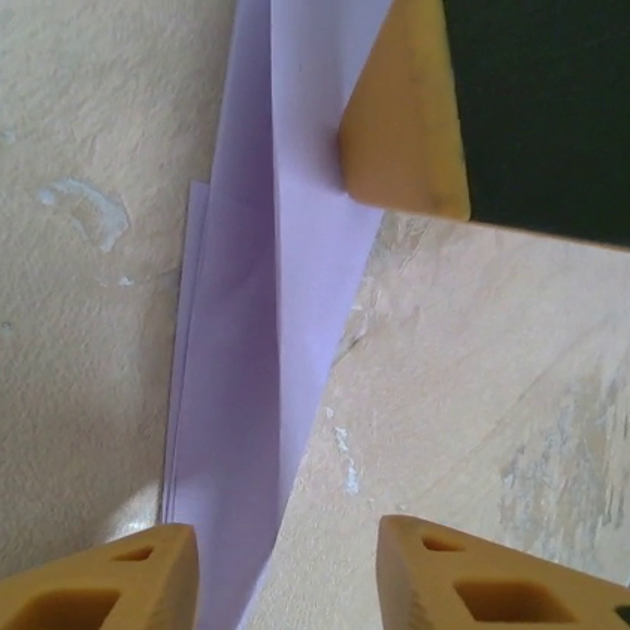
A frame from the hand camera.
Question: Please state the horizontal and vertical adjustment that aligns the gripper's axis with the folded paper at pixel (270, 275).
A. left: 2 millimeters / up: 31 millimeters B. left: 2 millimeters / down: 31 millimeters
Answer: A

Question: Forward distance along the tool axis, fingertips to the folded paper at pixel (270, 275)?
A. 16 millimeters B. 40 millimeters C. 25 millimeters
Answer: B

